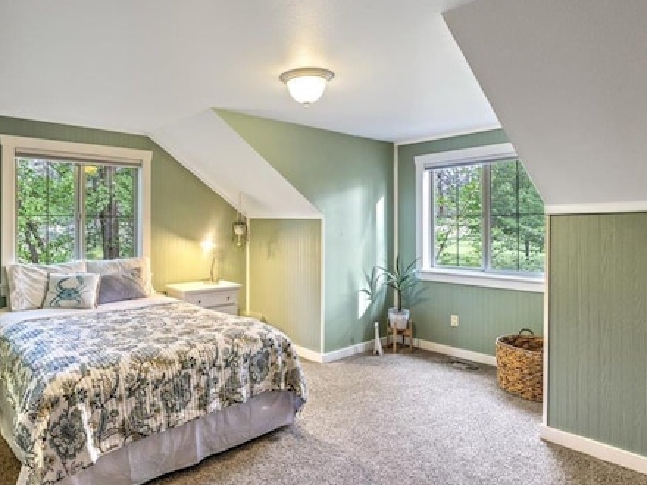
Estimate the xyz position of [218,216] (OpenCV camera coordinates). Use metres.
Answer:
(-1.16, -0.28, 5.00)

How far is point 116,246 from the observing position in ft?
14.1

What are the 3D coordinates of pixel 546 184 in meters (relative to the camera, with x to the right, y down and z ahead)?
(1.28, -0.34, 2.87)

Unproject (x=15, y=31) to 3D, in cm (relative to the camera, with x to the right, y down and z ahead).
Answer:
(-151, -103, 212)

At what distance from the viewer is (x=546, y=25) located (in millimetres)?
2022

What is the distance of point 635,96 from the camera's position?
7.16 ft

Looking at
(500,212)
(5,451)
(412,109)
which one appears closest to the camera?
(5,451)

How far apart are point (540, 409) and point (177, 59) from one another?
3.39 metres

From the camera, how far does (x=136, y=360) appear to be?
7.63 ft

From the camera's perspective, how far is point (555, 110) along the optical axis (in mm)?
2415

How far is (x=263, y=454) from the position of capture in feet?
8.72

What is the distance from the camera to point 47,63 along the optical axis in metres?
2.55

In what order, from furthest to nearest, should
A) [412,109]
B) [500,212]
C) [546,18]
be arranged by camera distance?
[500,212] > [412,109] > [546,18]

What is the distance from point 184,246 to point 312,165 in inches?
62.6

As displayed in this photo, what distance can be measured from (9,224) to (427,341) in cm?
412

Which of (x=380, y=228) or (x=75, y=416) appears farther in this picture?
(x=380, y=228)

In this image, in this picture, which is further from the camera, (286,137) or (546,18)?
(286,137)

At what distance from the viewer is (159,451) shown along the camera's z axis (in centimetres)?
234

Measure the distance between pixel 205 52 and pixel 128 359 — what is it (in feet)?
5.52

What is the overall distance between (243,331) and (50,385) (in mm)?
1150

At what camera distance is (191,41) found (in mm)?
2316

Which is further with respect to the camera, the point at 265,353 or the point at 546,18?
the point at 265,353

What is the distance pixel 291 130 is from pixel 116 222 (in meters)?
1.89
